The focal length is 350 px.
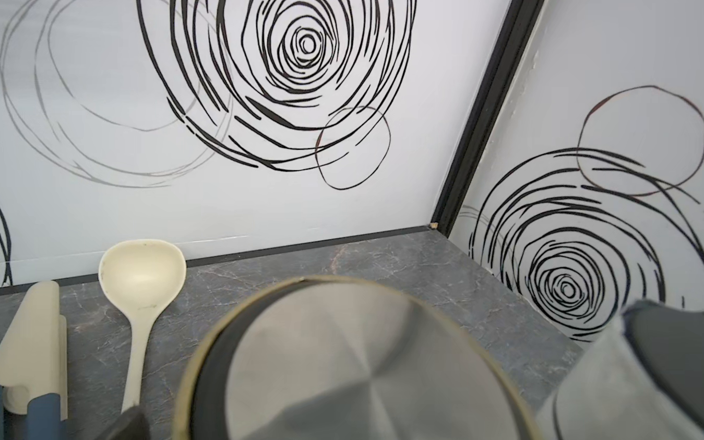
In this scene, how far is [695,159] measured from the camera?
1.317 feet

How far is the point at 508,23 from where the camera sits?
515mm

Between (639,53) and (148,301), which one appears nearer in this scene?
(148,301)

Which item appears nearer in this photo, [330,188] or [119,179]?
[119,179]

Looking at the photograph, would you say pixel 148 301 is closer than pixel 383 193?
Yes

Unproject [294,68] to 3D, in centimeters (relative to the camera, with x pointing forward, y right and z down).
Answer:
(39.7, -6.8, -16.3)

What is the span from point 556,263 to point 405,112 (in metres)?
0.289

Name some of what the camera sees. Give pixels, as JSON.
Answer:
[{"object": "gold thermos", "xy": [364, 418]}]

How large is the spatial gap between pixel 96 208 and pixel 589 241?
1.957ft

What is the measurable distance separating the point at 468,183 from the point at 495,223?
7.6cm

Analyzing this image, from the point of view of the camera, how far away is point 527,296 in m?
0.562

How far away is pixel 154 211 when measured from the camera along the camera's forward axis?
1.265 feet

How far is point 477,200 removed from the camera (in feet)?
2.025

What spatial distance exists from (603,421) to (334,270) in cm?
37.9

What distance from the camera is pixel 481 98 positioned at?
0.559 meters

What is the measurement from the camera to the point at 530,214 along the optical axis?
0.548 meters

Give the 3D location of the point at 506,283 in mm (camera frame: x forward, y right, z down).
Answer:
(588, 242, 95)
